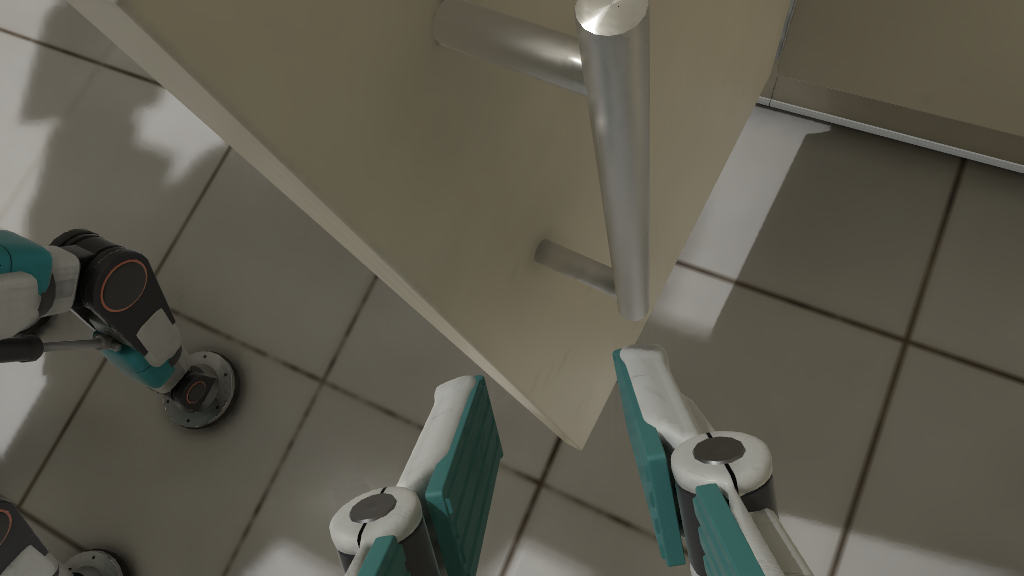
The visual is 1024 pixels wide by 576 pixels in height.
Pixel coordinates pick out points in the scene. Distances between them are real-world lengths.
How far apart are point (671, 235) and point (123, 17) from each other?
1.644 feet

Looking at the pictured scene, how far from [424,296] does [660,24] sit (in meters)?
0.163

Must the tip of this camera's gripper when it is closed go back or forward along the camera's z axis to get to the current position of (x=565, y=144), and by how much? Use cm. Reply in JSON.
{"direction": "forward", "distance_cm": 6.6}

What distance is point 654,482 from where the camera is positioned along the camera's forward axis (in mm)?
126

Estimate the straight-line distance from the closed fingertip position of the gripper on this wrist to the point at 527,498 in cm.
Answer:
62.7

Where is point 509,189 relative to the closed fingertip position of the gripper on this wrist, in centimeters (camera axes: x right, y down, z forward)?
(-1.2, -6.5, 3.9)

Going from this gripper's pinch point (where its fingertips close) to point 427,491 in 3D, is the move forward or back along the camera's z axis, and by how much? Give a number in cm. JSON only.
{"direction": "back", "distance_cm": 3.7}

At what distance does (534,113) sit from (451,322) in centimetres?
6.7

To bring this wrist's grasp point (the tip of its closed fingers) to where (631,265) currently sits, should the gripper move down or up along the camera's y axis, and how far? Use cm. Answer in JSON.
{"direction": "up", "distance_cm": 4.2}

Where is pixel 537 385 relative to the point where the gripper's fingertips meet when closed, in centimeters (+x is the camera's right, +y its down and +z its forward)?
(0.2, 1.4, 18.2)

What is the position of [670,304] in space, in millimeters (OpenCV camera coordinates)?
(184, 19, 801)

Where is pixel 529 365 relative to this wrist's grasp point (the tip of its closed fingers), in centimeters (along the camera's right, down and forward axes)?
(-0.3, 0.0, 15.0)

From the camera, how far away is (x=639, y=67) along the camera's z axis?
11.7 cm

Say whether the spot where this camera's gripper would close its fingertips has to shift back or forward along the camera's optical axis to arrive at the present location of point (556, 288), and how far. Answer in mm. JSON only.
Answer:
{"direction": "forward", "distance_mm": 136}

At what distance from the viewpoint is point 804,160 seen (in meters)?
0.825

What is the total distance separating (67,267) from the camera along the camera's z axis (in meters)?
0.585

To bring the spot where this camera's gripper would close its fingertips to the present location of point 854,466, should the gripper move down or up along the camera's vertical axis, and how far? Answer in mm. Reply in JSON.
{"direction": "down", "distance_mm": 149}

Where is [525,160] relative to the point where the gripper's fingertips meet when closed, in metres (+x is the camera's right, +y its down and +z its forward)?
(-0.007, -0.074, 0.040)

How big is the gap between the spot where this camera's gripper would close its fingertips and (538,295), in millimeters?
119

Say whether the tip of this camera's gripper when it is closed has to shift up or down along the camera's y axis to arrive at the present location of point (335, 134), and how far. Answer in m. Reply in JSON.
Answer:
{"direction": "up", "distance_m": 0.063}
